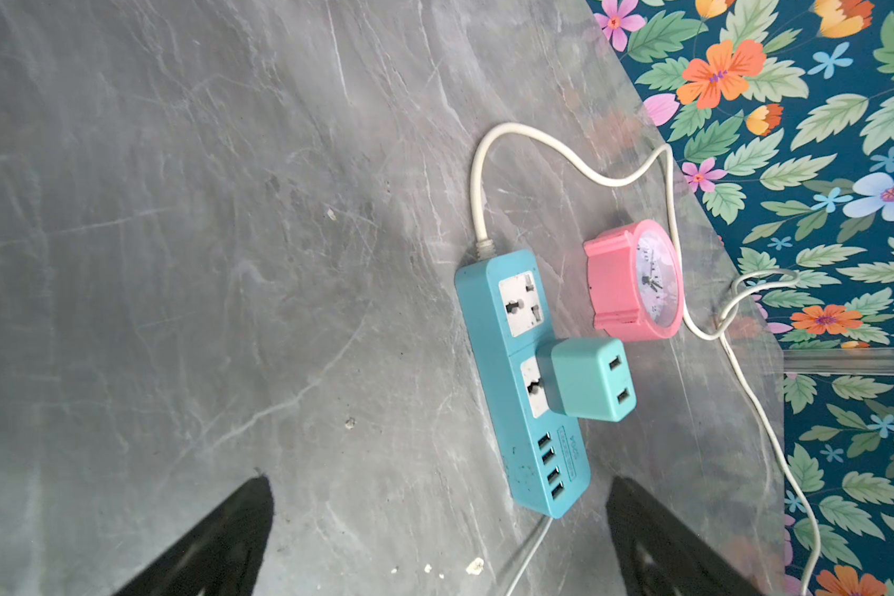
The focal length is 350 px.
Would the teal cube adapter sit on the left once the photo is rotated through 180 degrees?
yes
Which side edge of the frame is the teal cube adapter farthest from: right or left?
left
